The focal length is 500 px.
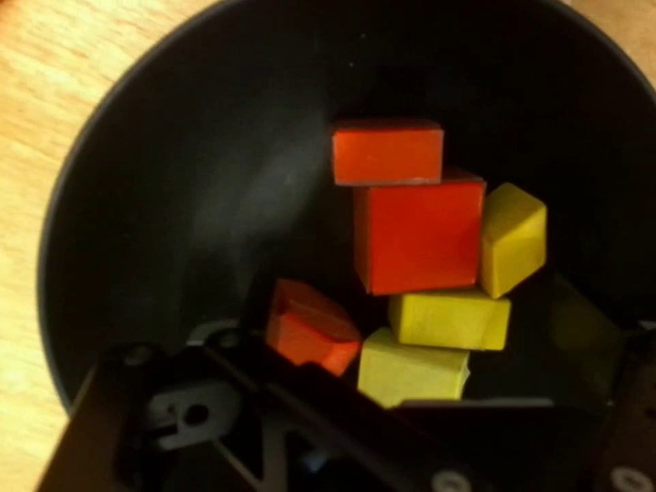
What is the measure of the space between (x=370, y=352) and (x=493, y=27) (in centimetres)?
10.3

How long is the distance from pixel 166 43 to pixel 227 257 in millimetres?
86

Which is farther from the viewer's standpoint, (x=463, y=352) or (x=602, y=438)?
(x=463, y=352)

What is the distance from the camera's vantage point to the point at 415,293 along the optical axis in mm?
163

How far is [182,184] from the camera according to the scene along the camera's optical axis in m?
0.155

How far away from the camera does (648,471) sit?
6.9 cm

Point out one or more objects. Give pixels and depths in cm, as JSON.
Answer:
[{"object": "orange-red block", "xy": [313, 335], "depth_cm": 15.9}, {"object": "thin red block", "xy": [388, 157], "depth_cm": 14.6}, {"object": "pale block", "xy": [413, 370], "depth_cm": 16.5}, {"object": "red cube", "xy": [426, 238], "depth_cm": 15.5}]

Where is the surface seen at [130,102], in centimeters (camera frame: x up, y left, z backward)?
(3.3, 4.5, -11.6)

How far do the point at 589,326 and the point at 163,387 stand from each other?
0.112 meters

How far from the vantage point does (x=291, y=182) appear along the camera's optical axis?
17.8cm

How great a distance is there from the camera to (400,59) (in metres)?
0.149

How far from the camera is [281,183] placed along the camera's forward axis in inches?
7.00

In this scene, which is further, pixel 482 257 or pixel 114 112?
pixel 482 257

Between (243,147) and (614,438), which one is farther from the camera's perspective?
(243,147)

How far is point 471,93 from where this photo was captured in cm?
15.5

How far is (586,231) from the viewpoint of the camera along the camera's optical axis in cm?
15.8

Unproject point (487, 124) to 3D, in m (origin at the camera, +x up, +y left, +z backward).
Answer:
(0.039, -0.051, -0.161)
